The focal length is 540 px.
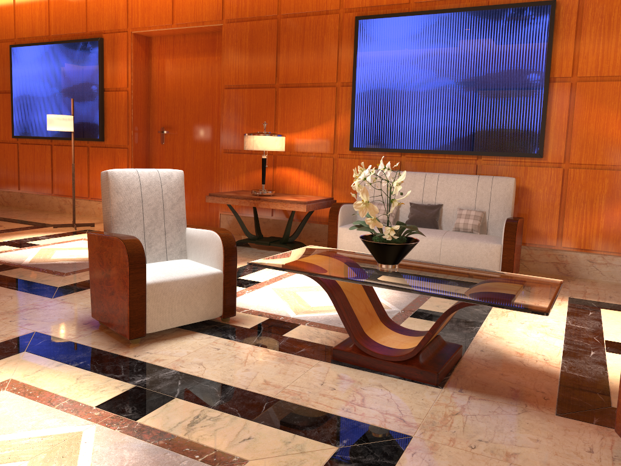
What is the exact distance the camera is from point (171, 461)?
1.93 meters

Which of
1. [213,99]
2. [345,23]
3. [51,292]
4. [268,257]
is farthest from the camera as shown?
[213,99]

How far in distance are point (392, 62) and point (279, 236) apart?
245cm

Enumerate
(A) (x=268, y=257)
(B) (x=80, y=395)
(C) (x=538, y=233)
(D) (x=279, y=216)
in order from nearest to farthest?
(B) (x=80, y=395)
(A) (x=268, y=257)
(C) (x=538, y=233)
(D) (x=279, y=216)

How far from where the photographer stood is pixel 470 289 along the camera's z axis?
2.58 m

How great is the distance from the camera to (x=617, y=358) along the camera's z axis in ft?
10.1

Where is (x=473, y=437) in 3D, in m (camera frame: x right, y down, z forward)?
(0.66, 0.91, 2.18)

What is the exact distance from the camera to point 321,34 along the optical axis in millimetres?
6104

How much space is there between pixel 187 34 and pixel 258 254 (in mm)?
3534

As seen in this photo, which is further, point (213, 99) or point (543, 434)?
point (213, 99)

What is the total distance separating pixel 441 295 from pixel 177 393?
4.24ft

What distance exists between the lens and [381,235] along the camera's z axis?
3.02 m

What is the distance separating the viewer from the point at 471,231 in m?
5.05

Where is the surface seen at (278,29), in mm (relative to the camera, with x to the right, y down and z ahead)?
(-385, -2159, 6375)

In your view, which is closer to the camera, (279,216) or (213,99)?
(279,216)

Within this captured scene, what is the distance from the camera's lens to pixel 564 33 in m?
5.00

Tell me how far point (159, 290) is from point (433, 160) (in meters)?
3.52

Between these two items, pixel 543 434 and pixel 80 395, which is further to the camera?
pixel 80 395

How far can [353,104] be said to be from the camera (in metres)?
5.94

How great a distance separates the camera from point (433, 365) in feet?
8.94

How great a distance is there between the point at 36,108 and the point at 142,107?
1940 mm

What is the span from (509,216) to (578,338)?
1.83m

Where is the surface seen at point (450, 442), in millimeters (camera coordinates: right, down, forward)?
(555, 915, 2134)
